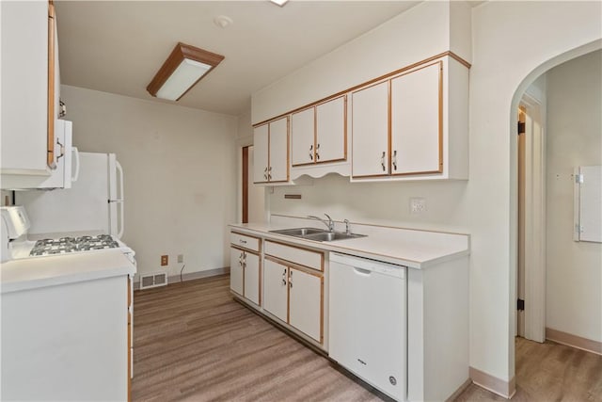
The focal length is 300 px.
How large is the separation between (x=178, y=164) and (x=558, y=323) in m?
4.64

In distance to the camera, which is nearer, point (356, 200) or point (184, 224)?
point (356, 200)

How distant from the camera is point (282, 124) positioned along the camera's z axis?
322 cm

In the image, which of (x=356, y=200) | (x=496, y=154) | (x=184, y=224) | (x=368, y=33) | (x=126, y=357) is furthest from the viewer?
(x=184, y=224)

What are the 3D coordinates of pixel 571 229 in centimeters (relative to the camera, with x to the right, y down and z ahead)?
(223, 23, 249)

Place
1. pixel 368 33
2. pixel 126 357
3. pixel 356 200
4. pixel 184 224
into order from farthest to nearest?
pixel 184 224 → pixel 356 200 → pixel 368 33 → pixel 126 357

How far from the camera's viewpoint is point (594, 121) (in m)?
2.37

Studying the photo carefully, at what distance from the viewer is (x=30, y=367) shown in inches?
53.3

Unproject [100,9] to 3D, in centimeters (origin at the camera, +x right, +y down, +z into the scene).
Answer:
(-139, -132, 208)

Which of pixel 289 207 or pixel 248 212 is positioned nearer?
pixel 289 207

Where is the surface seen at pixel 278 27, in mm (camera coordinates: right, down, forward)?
(-168, -1318, 2297)

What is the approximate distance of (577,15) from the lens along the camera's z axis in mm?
1656

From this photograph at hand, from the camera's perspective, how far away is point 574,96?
97.7 inches

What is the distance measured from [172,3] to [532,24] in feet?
7.47

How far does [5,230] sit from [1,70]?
886 mm

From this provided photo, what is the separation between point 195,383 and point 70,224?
73.7 inches

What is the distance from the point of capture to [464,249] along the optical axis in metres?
2.03

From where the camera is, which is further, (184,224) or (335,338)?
(184,224)

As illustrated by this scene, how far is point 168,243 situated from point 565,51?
4.51 meters

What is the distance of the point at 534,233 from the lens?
8.52ft

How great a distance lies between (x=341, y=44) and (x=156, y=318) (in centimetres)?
316

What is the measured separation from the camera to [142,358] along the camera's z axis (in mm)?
2359

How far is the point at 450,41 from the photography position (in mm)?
1862
